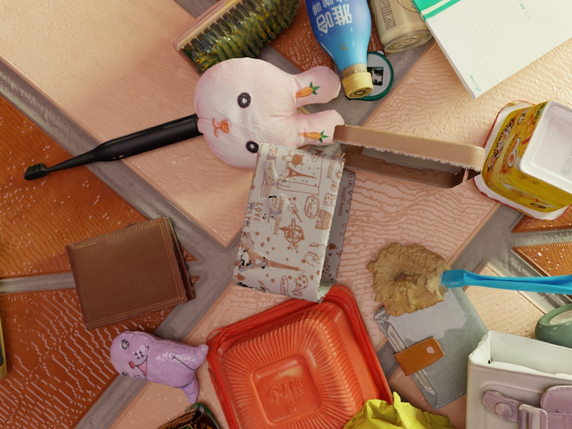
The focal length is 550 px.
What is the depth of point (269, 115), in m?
0.565
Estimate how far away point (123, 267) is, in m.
0.596
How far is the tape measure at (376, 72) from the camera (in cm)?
61.4
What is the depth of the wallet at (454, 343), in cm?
60.9
